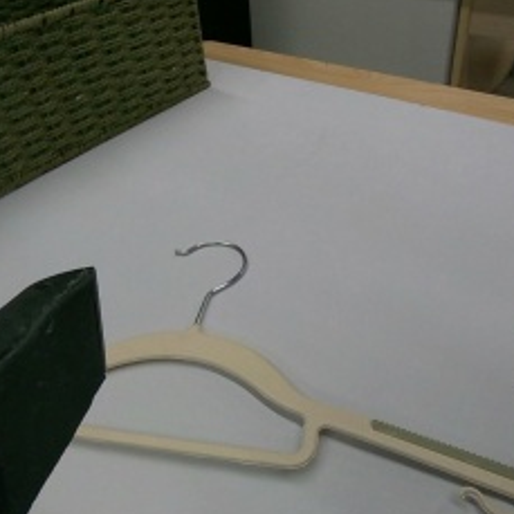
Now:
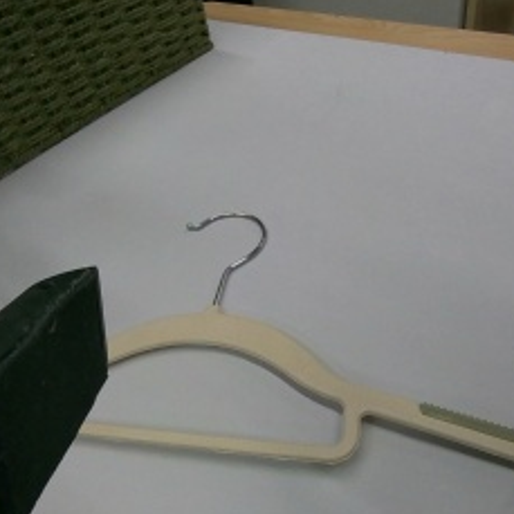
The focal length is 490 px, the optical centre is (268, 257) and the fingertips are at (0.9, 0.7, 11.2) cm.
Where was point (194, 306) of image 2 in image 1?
[177, 324]
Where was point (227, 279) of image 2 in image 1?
[208, 302]
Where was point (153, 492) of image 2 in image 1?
[129, 489]
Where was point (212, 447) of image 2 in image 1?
[184, 451]
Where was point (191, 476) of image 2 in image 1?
[164, 476]
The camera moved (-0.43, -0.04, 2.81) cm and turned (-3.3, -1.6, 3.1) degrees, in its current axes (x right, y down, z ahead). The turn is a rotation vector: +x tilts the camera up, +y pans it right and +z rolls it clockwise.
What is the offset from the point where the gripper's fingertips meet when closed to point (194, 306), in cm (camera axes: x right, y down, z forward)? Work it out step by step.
Match in image 1: (177, 324)
Lens distortion: small
With the camera's turn undone = (177, 324) rotated by (3.3, 1.6, -3.1) degrees = (195, 300)
Disparity in y = 300 - 306 = -6 px, too small to triangulate
Depth by eye ≈ 26.0 cm
Right of the camera = (x - centre x) · depth / focal length = (194 - 268) · 26.0 / 490 = -3.9 cm
Down from the camera = (y - centre y) · depth / focal length = (306 - 257) · 26.0 / 490 = 2.6 cm
From the fingertips = (right, down, depth) - fingertips = (-3.9, 2.6, 26.0) - (0.9, 0.7, 11.2) = (-4.8, 1.9, 14.8) cm
If I closed now, would that point be between the fingertips? no
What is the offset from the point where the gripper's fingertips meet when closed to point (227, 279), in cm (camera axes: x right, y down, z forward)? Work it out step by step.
Match in image 1: (208, 302)
Lens distortion: small
With the camera's turn undone = (208, 302) rotated by (3.3, 1.6, -3.1) degrees = (224, 276)
Disparity in x = 224 - 227 = -3 px, too small to triangulate
Depth by eye ≈ 26.9 cm
Right of the camera = (x - centre x) · depth / focal length = (227 - 268) · 26.9 / 490 = -2.3 cm
Down from the camera = (y - centre y) · depth / focal length = (279 - 257) · 26.9 / 490 = 1.2 cm
From the fingertips = (right, down, depth) - fingertips = (-2.3, 1.2, 26.9) - (0.9, 0.7, 11.2) = (-3.2, 0.5, 15.7) cm
If I closed now, would that point be between the fingertips? no
